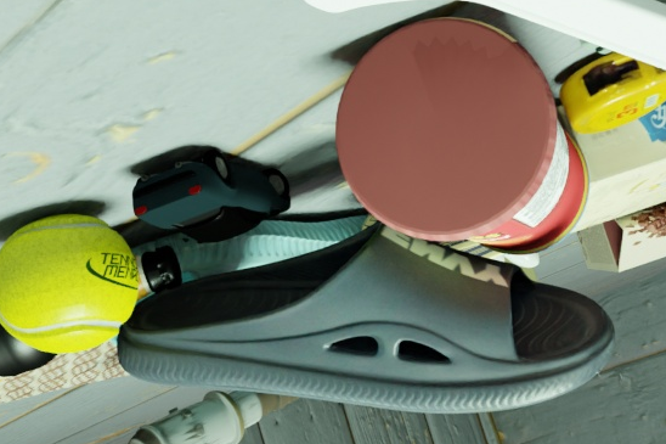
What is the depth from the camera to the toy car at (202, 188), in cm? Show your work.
Opposite edges: (137, 166), (285, 211)
Real span across the view ≈ 7.5 cm
Span in the image = √((285 − 137)² + (211 − 166)²) = 155 px
Focal length ≈ 1120 px
Distance = focal length × real span ÷ span in the image = 1120 × 7.5 ÷ 155 = 54.2 cm
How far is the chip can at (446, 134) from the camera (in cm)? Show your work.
Opposite edges: (337, 149), (579, 151)
Real span across the view ≈ 11.4 cm
Span in the image = √((579 − 337)² + (151 − 149)²) = 242 px
Distance = focal length × real span ÷ span in the image = 1120 × 11.4 ÷ 242 = 52.8 cm
